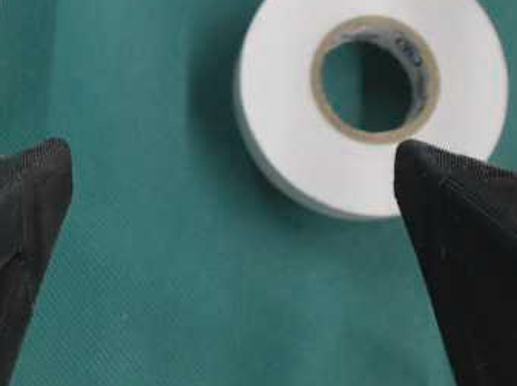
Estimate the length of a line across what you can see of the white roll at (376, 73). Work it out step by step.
Physical size ≈ 7.8 cm
Endpoints: (252, 152), (481, 7)
Size in the image = √((481 − 252)² + (152 − 7)²) = 271 px
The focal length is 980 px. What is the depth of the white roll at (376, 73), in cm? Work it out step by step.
Depth = focal length × physical size ÷ size in the image = 980 × 7.8 ÷ 271 = 28.2 cm
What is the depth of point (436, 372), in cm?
27.4
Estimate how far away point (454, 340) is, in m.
0.14
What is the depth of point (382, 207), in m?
0.26
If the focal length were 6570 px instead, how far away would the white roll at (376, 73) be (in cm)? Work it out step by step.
Depth = focal length × physical size ÷ size in the image = 6570 × 7.8 ÷ 271 = 189.1 cm
